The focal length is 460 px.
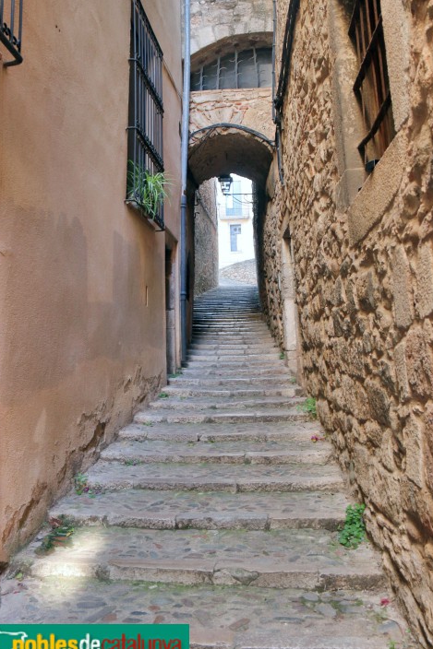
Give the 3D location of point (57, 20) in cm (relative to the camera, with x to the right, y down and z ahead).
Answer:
(-100, -192, 283)

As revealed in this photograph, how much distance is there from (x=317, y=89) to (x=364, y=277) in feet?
5.55

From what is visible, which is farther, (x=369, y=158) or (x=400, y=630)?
(x=369, y=158)

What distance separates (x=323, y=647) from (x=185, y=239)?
18.0 feet

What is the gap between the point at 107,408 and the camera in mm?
3644

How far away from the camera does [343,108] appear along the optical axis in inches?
99.1

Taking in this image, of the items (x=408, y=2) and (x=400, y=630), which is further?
(x=400, y=630)

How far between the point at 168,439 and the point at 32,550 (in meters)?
1.64

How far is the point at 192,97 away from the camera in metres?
7.16

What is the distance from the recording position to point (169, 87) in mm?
5971

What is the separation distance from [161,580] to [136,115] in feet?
12.5

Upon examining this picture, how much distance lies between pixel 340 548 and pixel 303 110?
10.7 ft

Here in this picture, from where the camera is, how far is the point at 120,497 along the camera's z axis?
2.96 m

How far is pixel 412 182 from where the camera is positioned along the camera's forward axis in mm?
1587

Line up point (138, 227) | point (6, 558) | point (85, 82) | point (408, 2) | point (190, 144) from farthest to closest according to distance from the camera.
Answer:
point (190, 144) > point (138, 227) > point (85, 82) > point (6, 558) > point (408, 2)

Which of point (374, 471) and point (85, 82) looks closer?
point (374, 471)

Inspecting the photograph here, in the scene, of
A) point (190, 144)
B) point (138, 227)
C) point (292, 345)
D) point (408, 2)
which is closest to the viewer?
point (408, 2)

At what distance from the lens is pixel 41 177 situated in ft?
8.42

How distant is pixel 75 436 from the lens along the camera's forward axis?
3.04 m

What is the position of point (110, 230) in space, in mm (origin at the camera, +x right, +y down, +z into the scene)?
(-855, -757, 3684)

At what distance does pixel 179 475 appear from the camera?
3.22 meters

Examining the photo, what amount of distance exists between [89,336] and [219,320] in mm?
5568

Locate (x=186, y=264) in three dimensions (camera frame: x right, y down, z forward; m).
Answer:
(-0.47, -0.93, 7.04)
